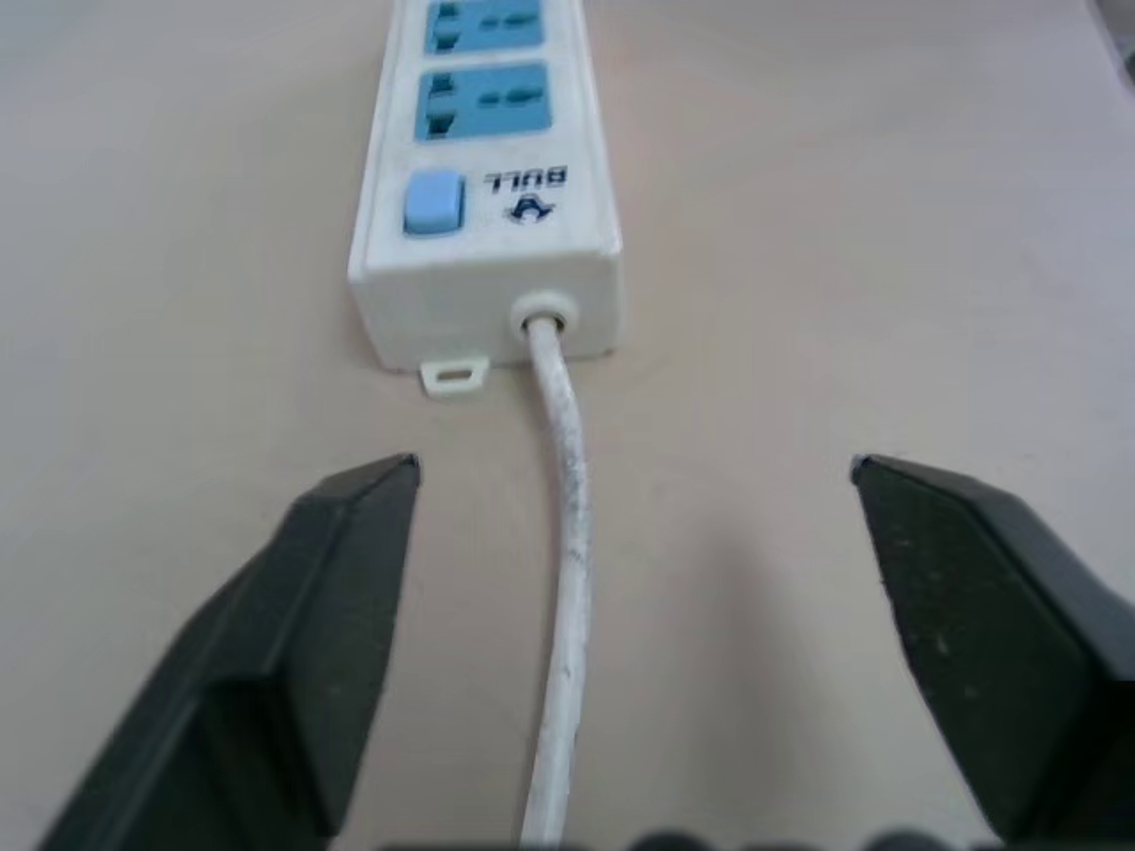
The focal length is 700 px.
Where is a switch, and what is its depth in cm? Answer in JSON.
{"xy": [435, 194], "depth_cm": 14.6}
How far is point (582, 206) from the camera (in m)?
0.146
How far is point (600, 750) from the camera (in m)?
0.115
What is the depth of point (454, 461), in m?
0.148
